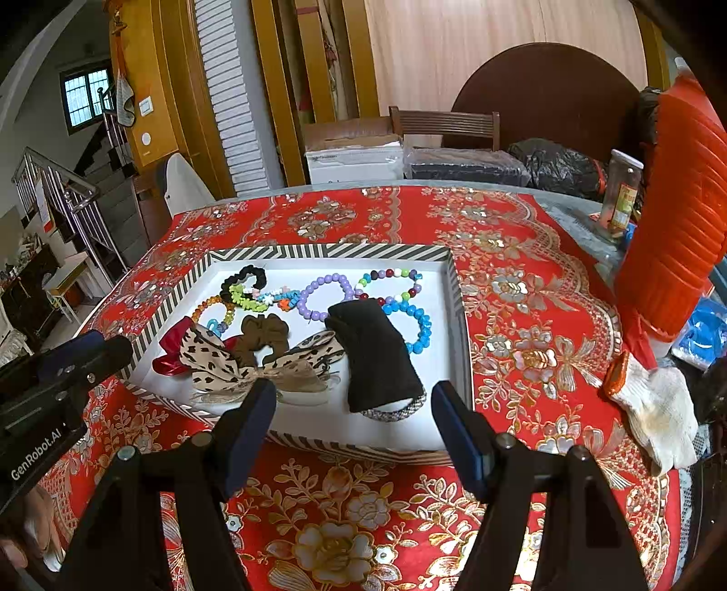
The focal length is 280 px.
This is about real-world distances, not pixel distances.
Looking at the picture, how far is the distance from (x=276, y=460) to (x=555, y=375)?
0.812 feet

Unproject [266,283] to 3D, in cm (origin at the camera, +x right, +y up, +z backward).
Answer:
(-10.6, 3.4, -34.0)

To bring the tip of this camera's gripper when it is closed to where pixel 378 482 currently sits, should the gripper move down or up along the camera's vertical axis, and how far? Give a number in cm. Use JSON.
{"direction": "down", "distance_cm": 8.1}

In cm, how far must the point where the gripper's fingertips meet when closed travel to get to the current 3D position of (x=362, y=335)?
8.5

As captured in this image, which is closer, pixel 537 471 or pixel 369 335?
pixel 537 471

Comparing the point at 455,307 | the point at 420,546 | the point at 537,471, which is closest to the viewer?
the point at 537,471

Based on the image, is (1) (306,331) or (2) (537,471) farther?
(1) (306,331)

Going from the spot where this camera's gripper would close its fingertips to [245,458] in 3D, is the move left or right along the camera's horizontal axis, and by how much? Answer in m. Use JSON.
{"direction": "left", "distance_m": 0.035}

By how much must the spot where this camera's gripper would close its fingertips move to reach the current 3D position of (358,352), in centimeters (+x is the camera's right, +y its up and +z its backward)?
(0.4, 0.6, -7.8)

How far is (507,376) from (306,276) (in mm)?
252

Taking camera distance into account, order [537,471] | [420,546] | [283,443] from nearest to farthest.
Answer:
1. [537,471]
2. [420,546]
3. [283,443]

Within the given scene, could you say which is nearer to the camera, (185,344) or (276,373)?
(185,344)

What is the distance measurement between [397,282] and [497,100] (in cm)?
103.2

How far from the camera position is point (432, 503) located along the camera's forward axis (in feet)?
0.482

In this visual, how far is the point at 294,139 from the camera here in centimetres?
96.1

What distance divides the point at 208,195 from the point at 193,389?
1108mm

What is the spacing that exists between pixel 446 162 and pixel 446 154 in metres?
0.101

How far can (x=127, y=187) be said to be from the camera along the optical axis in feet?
7.124

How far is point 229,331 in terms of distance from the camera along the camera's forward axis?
286 mm

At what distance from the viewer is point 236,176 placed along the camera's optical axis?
1.103 meters

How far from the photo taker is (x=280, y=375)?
0.728 feet

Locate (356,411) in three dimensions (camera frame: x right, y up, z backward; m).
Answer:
(0.004, -0.071, -0.190)

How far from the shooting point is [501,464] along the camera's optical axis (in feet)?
0.205

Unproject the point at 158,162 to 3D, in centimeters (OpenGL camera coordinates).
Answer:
(-89.8, 69.5, -92.8)

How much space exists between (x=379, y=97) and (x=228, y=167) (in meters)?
0.732

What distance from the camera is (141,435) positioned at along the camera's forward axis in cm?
19.7

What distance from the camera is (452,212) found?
1.446ft
